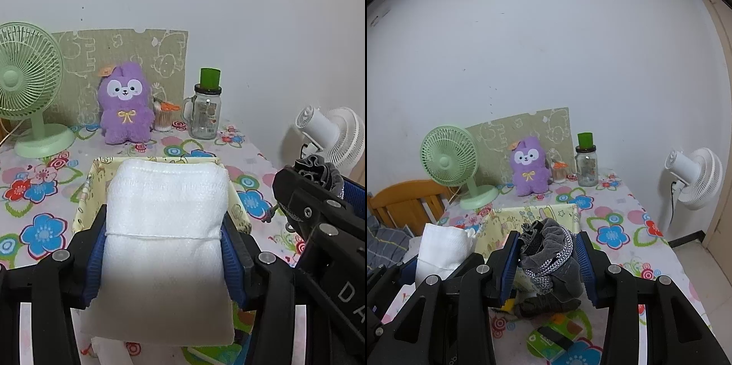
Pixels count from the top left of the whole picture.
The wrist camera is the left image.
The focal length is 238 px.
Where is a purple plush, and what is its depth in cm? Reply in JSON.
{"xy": [124, 107], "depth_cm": 56.6}
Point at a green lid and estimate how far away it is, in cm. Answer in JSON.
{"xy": [210, 78], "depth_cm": 55.9}
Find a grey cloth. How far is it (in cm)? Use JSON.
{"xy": [317, 171], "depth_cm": 11.0}
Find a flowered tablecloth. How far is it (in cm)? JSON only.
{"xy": [36, 188], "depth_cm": 41.6}
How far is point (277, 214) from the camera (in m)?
0.38
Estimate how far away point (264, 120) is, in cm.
80.2
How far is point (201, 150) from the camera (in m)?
0.57
